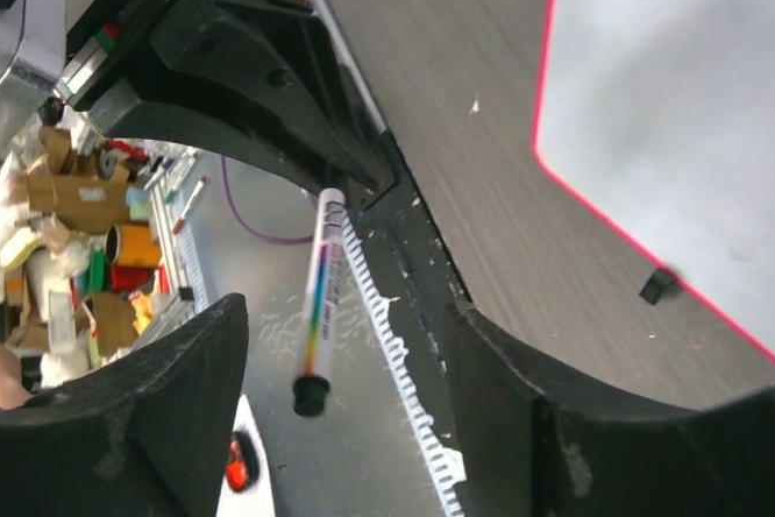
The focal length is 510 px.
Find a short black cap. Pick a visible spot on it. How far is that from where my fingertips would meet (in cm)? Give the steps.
Where the fingertips would meet: at (344, 305), depth ≈ 14.9 cm
Short black cap: at (311, 388), depth ≈ 13.5 cm
Forward = object depth - fingertip depth = 13.5 - 14.9 = -1.4 cm
Right of the fingertips ≈ -0.9 cm
Down from the fingertips ≈ 2.1 cm
Straight-line distance = sqrt(forward^2 + right^2 + down^2) = sqrt((-1.4)^2 + (-0.9)^2 + 2.1^2) = 2.7 cm
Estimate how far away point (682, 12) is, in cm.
25.0
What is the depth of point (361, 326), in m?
0.61
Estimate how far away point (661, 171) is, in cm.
31.8
